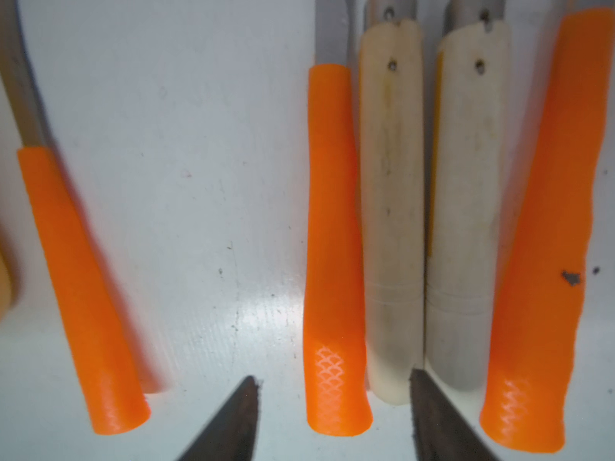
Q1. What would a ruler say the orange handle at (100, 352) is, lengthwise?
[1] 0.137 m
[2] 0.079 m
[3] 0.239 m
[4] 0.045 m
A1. 1

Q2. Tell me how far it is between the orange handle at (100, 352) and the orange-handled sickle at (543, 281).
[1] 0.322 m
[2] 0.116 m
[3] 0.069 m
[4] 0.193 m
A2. 4

